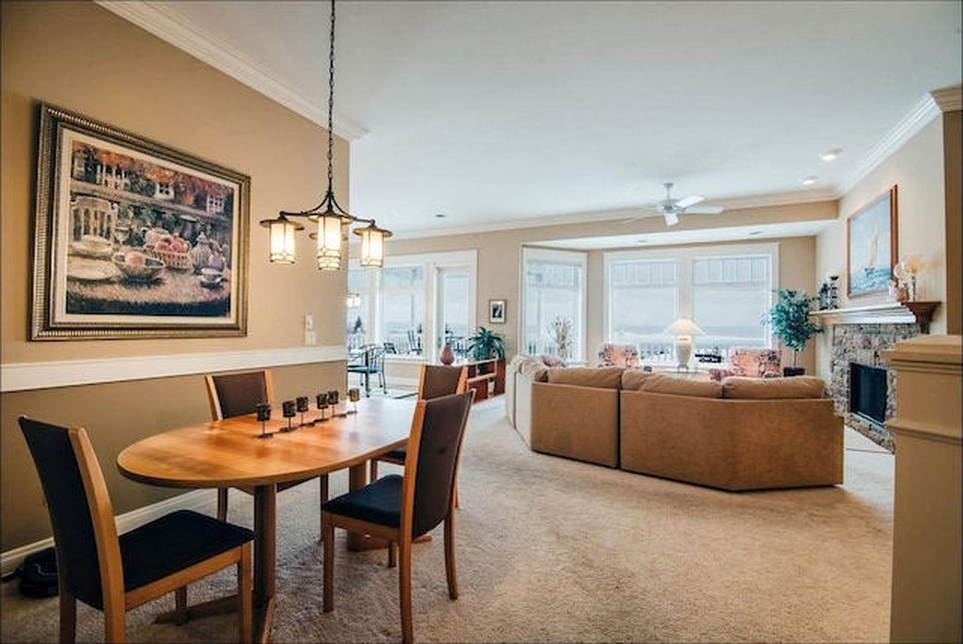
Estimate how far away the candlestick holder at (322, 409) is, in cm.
241.6
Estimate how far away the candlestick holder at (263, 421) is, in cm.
214.8
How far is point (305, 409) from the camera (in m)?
2.387
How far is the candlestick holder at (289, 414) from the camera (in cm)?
226.0
